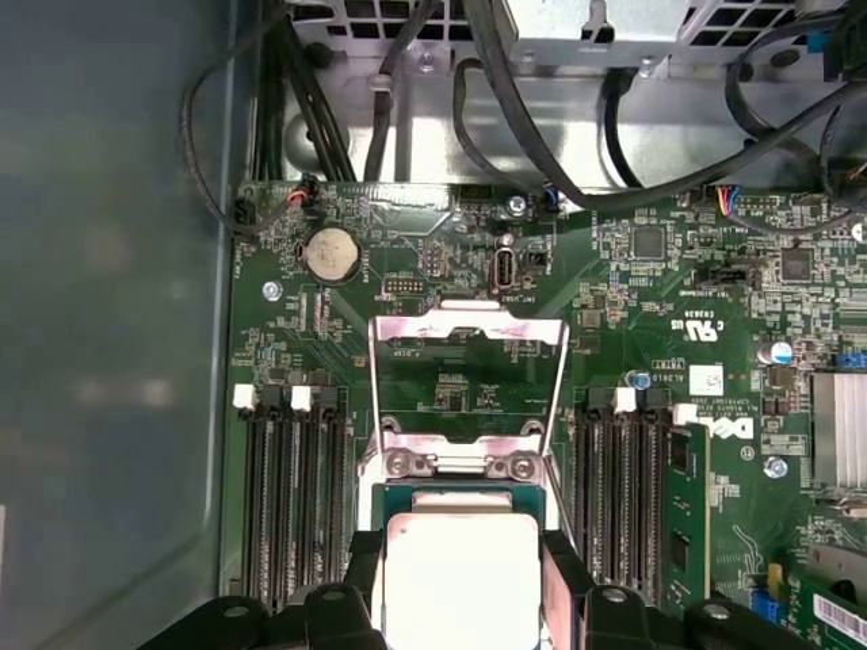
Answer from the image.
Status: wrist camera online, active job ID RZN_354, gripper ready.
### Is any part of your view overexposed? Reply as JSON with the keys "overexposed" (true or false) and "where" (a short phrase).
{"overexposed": true, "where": "bottom centre, between the gripper's jaws"}

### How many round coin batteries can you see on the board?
There is one round coin battery on the board.

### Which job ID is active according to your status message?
The active job ID is RZN_354.

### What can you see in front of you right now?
I see the inside of a computer case, with a green circuit board, memory slots, dark cables and an open metal socket frame near my gripper.

### Looking at the round battery seen at <328, 252>, how wide is it?
Roughly 2.3 centimetres.

